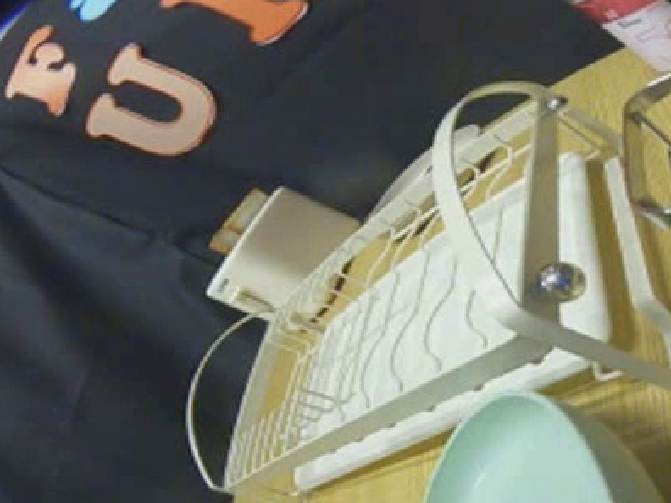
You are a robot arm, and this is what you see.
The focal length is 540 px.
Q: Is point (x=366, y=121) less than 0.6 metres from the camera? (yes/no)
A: no
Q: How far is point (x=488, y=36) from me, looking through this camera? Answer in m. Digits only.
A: 0.67
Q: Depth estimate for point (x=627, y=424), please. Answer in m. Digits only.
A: 0.22
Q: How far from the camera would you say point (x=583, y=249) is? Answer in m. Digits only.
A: 0.31
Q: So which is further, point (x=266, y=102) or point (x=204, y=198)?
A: point (x=204, y=198)
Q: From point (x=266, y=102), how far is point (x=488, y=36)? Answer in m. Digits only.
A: 0.35
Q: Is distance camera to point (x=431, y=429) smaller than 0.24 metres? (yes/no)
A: no
